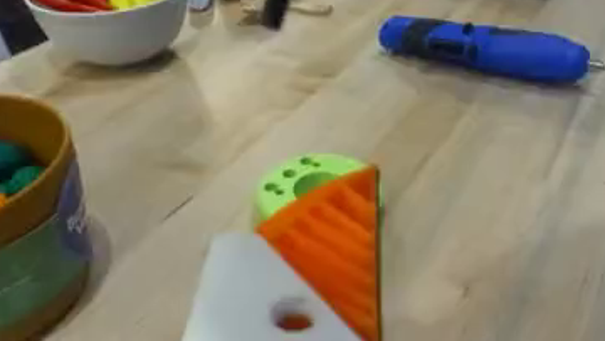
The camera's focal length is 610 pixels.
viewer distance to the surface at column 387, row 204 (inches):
17.3
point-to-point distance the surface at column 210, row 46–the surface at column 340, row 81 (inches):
6.3
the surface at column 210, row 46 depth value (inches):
26.3
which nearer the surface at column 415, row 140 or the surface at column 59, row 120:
surface at column 59, row 120
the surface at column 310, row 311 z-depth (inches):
5.4
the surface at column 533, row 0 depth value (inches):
28.9
